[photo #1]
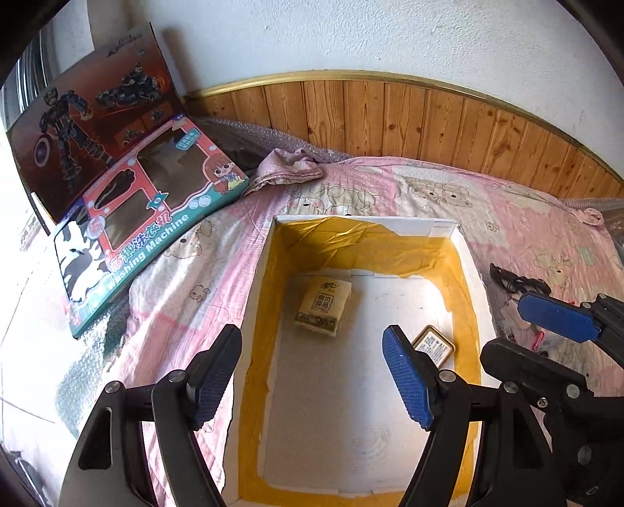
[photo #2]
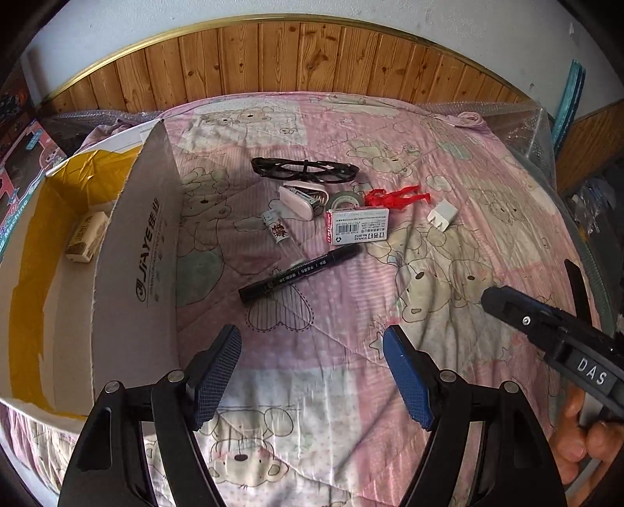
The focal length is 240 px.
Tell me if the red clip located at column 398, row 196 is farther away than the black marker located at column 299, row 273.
Yes.
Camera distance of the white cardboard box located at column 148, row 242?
17 cm.
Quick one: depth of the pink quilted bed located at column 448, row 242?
29 cm.
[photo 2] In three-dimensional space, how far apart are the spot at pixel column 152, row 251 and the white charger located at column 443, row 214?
35 cm.
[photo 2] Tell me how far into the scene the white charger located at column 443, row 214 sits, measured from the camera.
29 cm.
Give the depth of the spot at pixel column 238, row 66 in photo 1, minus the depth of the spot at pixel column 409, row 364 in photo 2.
32 cm.
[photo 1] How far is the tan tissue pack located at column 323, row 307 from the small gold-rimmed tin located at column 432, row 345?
14 cm.
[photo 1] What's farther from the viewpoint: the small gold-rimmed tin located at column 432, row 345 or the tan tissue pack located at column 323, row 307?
The tan tissue pack.
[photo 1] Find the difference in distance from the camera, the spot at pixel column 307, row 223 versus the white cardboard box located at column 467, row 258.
5 cm.
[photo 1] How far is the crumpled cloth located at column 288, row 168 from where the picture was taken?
49 cm.
